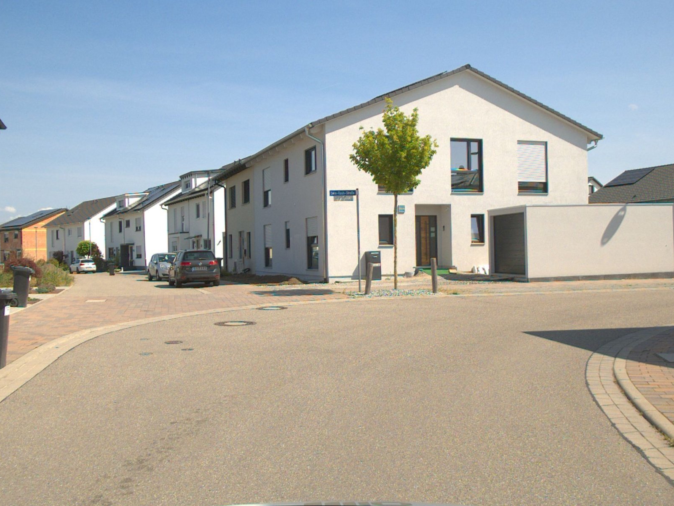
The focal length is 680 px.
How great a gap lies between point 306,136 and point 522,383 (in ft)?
70.7

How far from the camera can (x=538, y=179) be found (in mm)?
30574

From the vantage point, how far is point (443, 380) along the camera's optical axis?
7.93 m

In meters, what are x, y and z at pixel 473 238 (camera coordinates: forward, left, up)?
(32.78, -6.53, 0.64)

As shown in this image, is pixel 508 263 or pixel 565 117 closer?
pixel 508 263

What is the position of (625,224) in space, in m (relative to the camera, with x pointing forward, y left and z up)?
(25.07, -10.52, 0.98)

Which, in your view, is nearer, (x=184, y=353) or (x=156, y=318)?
(x=184, y=353)

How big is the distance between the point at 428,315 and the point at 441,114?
52.4 ft

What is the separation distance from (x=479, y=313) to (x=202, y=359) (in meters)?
7.42

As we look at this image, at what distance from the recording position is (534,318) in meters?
14.0

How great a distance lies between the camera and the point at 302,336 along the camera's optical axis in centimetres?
1150

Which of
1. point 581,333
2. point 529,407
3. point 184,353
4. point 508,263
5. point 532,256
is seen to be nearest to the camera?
point 529,407

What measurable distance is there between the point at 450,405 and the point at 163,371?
369 cm

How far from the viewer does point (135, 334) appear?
1179 centimetres

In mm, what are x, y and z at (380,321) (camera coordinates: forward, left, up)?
(13508, -862, -1303)

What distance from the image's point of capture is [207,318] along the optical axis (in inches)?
564

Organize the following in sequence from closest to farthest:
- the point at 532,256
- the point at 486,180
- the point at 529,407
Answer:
1. the point at 529,407
2. the point at 532,256
3. the point at 486,180

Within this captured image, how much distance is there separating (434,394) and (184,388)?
2684mm

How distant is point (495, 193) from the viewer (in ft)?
97.5

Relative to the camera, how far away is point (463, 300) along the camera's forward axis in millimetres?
17730

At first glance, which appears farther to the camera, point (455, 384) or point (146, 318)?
point (146, 318)

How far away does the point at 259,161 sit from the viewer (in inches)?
1375

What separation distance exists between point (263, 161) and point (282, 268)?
616 centimetres
